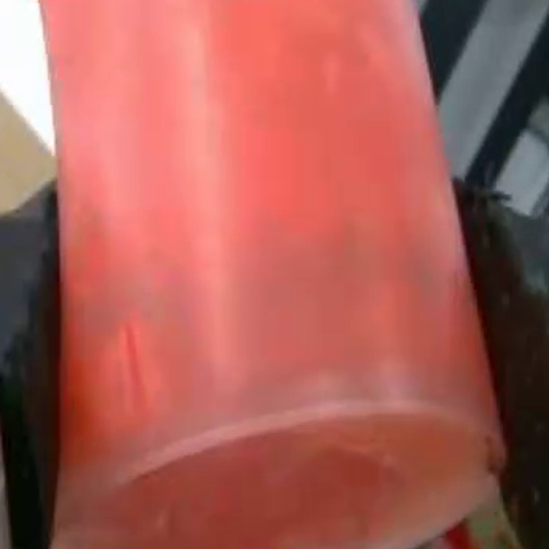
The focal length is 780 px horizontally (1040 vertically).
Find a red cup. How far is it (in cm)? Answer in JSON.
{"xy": [241, 126], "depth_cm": 10.2}
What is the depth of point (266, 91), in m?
0.103
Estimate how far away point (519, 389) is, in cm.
10.5
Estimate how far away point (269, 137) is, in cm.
10.1
